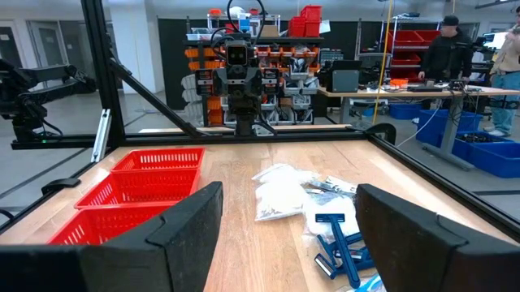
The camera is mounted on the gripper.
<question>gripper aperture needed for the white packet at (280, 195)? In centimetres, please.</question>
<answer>The white packet at (280, 195): about 7.7 cm.</answer>
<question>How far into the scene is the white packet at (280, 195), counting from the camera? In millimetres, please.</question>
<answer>Approximately 432 mm.</answer>
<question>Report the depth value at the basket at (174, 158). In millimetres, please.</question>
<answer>It's roughly 548 mm from the lens.</answer>
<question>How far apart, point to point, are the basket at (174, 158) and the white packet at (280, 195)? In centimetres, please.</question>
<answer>That's roughly 24.9 cm.</answer>
